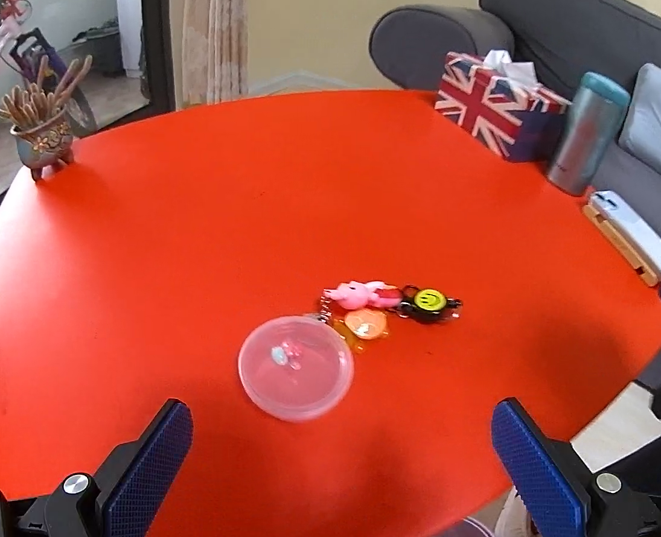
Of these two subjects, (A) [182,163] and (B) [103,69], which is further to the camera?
(B) [103,69]

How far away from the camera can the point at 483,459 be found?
0.588 feet

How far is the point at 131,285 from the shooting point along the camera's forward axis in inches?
9.61

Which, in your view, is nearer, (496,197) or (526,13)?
(496,197)

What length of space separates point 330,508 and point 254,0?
1826 millimetres

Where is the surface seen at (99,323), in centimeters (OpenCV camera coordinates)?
(-16.0, 3.4, 22.0)

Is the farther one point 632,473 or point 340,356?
point 632,473

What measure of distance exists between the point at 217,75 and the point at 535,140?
1169mm

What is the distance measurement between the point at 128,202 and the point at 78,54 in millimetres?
2608

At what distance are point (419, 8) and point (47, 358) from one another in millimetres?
756

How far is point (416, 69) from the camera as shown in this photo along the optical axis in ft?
2.095

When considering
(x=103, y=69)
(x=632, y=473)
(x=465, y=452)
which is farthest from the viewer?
(x=103, y=69)

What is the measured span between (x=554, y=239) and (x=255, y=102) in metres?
0.414

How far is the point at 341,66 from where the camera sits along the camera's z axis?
5.318ft

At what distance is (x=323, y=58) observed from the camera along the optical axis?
162.2 centimetres

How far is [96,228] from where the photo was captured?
11.18 inches

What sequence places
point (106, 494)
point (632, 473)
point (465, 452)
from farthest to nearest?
point (632, 473) → point (465, 452) → point (106, 494)

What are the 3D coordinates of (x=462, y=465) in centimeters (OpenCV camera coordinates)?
(7.3, 10.9, 17.7)

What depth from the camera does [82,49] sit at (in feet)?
5.811

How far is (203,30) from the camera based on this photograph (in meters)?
1.068

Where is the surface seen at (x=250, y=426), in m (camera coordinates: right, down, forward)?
(-0.044, 0.085, 0.186)

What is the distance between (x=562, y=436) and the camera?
0.616ft

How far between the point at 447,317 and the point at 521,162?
0.318 metres
